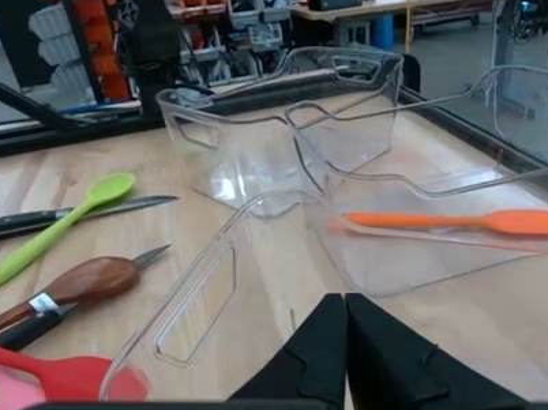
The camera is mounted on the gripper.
Would the claim 'the orange spatula at (x=511, y=221) sits to the left of the red spatula at (x=70, y=376) from the camera's view' be accurate?
no

Tapping the orange spatula at (x=511, y=221) on its left side as the camera sees it: will that move the orange spatula at (x=511, y=221) away from the red spatula at (x=70, y=376)?
yes

